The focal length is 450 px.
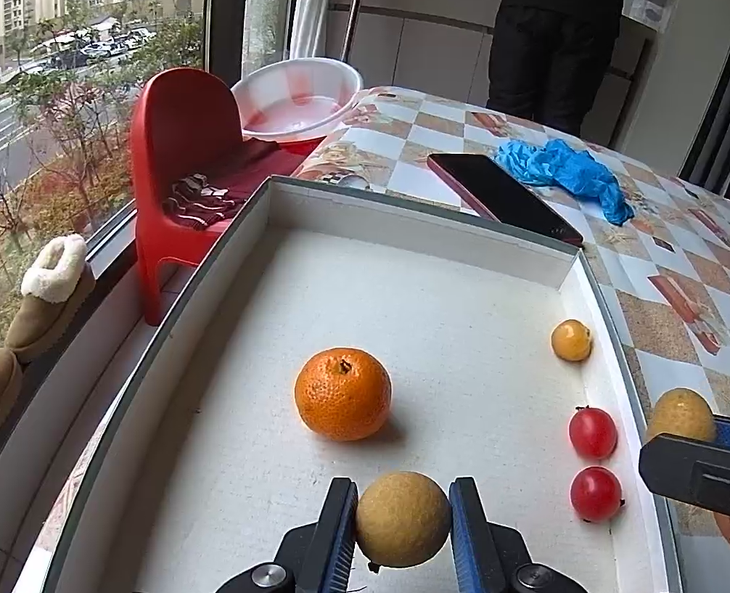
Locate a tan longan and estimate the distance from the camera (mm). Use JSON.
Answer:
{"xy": [403, 518], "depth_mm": 95}

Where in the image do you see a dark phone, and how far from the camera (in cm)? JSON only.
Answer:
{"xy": [504, 196], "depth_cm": 37.7}

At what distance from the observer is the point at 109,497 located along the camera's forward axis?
12.6 cm

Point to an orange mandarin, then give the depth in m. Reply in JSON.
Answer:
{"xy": [342, 393], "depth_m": 0.158}

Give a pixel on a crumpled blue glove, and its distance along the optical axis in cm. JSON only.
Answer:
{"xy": [566, 170], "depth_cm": 43.2}

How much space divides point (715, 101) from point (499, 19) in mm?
854

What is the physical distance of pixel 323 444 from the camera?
0.567 feet

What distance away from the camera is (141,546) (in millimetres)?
128

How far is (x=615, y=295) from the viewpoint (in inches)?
11.77

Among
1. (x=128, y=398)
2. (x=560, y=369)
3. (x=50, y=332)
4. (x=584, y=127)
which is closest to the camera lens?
(x=128, y=398)

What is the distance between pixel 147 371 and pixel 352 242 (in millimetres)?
165

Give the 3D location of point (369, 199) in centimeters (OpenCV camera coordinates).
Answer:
(0.2, -6.1, 27.8)

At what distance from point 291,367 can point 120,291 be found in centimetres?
86.0

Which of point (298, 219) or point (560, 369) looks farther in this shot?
point (298, 219)

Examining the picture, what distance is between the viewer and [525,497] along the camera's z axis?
0.16 m

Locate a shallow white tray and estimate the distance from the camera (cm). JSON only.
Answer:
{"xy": [429, 213], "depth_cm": 27.7}

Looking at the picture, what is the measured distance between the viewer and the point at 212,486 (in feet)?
0.50

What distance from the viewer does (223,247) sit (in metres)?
0.22

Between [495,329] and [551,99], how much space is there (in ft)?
4.31

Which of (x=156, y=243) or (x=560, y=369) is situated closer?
(x=560, y=369)

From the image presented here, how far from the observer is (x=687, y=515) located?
0.16 meters

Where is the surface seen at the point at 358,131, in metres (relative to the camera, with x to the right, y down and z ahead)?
(-0.009, -0.180, 0.466)

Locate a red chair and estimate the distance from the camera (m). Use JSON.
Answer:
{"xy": [181, 169], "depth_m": 0.847}
